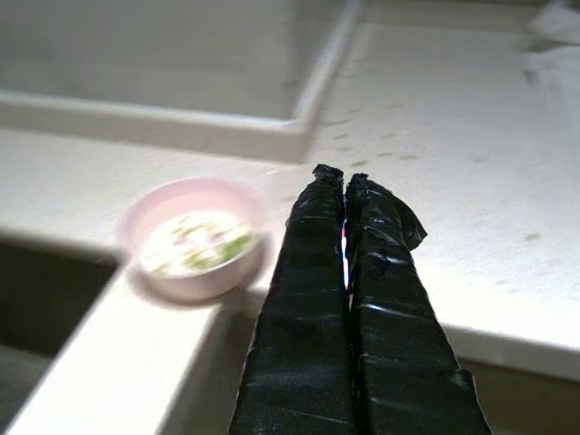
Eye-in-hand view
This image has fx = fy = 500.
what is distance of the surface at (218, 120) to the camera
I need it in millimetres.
536 mm
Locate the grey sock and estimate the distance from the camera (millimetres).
no grey sock in this image
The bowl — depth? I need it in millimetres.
441 mm
